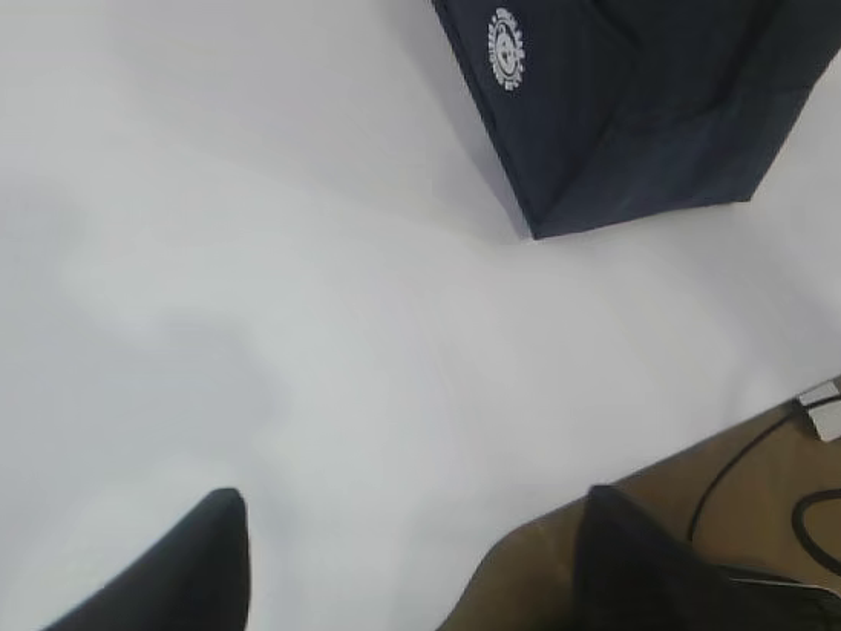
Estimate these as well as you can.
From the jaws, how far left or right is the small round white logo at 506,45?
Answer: Best guess: 4.5 cm to the right.
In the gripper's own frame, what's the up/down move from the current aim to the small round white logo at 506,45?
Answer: The small round white logo at 506,45 is 7.5 cm up.
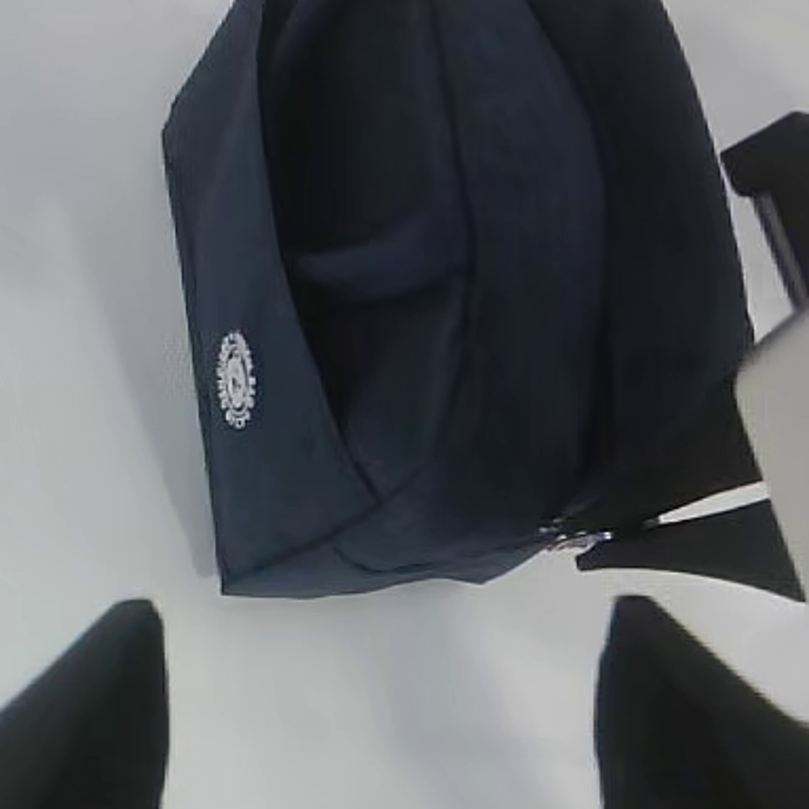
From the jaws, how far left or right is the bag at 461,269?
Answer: Best guess: 2.0 cm to the right.
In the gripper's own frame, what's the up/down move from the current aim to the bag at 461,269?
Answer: The bag at 461,269 is 1.2 cm up.
